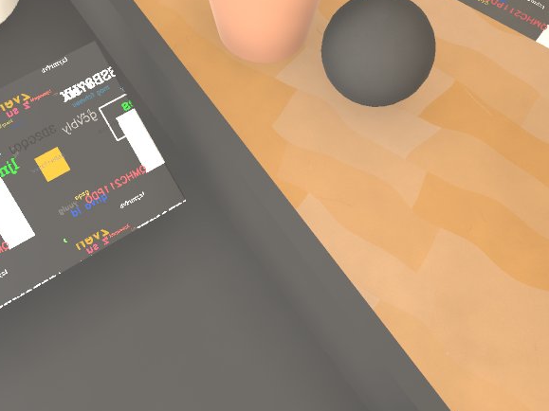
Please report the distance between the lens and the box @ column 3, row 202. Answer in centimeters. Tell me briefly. Roughly 39.6cm from the viewpoint.
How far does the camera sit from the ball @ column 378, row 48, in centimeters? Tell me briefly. Roughly 44.3cm.
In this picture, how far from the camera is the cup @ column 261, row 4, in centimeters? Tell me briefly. It's roughly 44.8cm from the lens.
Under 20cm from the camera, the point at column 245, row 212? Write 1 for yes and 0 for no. 0
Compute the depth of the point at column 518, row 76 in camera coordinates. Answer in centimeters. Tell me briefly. Approximately 51.1cm.
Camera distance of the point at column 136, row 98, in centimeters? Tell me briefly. It's roughly 49.3cm from the lens.
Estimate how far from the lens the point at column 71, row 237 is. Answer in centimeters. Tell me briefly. 40.6cm.
